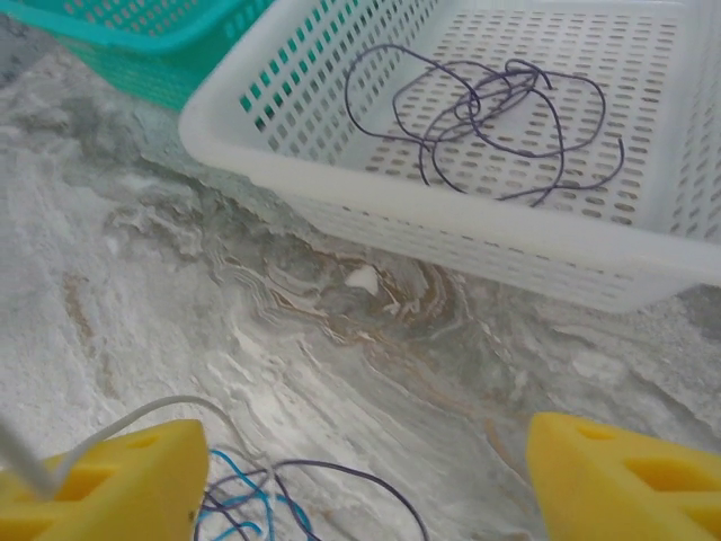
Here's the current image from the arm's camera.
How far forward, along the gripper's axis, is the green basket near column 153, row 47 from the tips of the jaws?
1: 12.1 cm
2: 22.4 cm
2
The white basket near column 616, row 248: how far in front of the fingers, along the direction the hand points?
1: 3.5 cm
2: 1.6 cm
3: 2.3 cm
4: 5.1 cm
4
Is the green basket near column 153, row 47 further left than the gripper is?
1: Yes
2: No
1
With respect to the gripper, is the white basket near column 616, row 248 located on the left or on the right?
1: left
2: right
2
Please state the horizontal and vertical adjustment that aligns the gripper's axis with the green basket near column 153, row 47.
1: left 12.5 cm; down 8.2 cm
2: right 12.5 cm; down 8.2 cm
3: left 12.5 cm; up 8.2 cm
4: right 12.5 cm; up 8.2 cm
3
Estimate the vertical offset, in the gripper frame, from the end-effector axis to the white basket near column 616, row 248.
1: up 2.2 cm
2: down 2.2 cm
1
